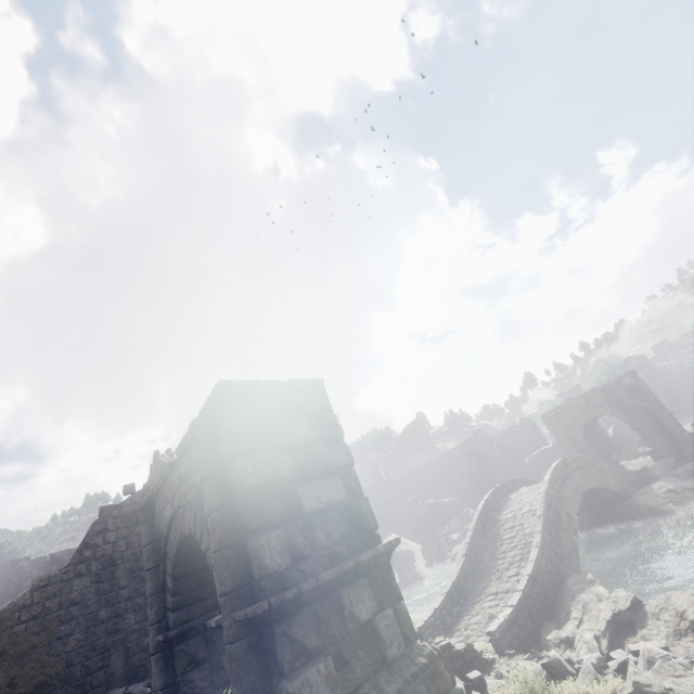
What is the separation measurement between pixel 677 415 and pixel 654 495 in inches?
2545

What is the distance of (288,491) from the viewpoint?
6.35 meters

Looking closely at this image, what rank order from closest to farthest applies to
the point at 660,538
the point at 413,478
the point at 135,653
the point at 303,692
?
the point at 303,692
the point at 135,653
the point at 660,538
the point at 413,478

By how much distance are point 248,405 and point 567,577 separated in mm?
12224

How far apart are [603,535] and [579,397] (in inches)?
526

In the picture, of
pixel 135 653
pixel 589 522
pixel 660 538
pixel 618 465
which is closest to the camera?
pixel 135 653

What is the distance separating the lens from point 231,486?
6184mm

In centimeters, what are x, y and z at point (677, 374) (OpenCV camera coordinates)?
(7077, 593, 7438)

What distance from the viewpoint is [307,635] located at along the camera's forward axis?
519 cm

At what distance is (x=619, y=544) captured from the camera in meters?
17.5

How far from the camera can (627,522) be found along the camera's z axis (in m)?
18.0

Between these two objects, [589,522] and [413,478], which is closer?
[589,522]

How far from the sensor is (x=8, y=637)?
1084 centimetres

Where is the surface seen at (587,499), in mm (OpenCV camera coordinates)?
(13152, 8342, 19000)

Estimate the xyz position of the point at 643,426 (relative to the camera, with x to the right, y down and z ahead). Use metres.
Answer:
(21.77, 5.85, 25.47)

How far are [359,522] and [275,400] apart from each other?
9.63 feet

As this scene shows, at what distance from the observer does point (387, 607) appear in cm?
611

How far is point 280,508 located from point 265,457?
3.01 ft

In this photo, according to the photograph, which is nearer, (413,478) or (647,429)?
(647,429)

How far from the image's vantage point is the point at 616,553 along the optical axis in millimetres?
17609

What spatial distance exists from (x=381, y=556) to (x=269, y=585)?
2.20m

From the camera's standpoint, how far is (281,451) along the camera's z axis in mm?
6629
